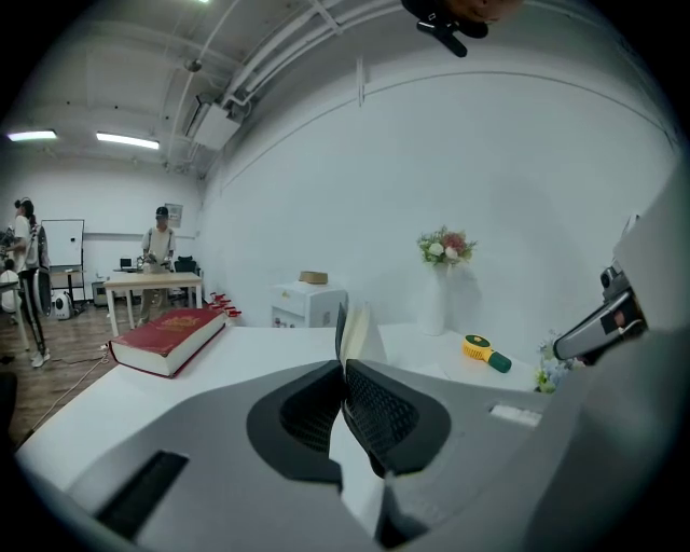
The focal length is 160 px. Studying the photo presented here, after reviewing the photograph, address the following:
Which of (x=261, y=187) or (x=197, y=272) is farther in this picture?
(x=197, y=272)

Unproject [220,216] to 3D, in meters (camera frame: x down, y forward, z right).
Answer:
(-1.008, 2.210, -2.021)

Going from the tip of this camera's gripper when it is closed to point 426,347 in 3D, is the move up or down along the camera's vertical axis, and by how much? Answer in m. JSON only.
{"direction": "down", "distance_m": 0.142}

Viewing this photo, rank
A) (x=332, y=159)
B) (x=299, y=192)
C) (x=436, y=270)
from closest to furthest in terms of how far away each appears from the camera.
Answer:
(x=436, y=270) < (x=332, y=159) < (x=299, y=192)

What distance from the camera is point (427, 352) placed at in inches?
14.98

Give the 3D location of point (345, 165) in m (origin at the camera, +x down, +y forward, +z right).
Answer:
(-0.707, 0.909, 0.010)

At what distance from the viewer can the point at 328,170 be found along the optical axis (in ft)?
3.24

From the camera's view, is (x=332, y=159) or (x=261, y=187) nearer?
(x=332, y=159)

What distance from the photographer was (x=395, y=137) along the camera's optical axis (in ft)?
2.38

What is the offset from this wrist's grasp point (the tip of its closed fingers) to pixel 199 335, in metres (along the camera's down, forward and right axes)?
(0.084, 0.189, -0.347)

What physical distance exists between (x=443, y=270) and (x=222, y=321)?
0.71 m

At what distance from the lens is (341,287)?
2.988 ft

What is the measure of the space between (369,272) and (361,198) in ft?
1.35

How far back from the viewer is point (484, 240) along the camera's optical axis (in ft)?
1.77

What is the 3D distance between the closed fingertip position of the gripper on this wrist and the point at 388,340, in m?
0.39

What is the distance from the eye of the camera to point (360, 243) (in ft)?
2.83

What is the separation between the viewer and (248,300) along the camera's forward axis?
159.9 cm

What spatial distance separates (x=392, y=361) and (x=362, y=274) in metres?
0.56

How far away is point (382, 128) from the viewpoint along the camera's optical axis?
761 mm

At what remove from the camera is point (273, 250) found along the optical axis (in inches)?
51.94

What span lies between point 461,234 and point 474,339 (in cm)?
32.3

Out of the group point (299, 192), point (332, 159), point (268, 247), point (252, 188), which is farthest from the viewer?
point (252, 188)

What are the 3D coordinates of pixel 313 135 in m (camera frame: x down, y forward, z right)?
(-1.168, 1.075, -0.251)

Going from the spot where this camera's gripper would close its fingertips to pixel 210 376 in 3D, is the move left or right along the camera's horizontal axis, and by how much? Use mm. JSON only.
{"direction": "left", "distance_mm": 252}

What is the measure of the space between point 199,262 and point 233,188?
7.316 feet

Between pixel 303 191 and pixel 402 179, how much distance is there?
732mm

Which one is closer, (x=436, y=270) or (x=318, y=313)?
(x=436, y=270)
